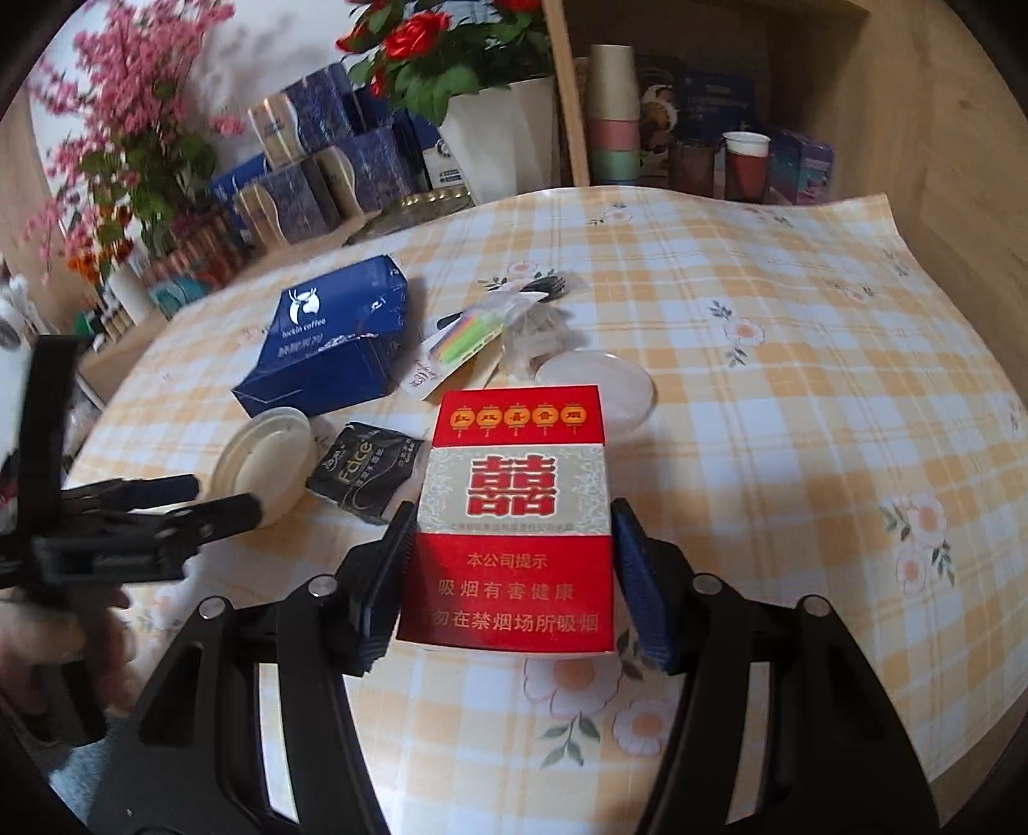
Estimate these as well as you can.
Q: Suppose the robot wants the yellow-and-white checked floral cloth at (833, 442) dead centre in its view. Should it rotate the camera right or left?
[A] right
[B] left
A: A
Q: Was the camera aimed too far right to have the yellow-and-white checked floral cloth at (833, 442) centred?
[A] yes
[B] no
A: B
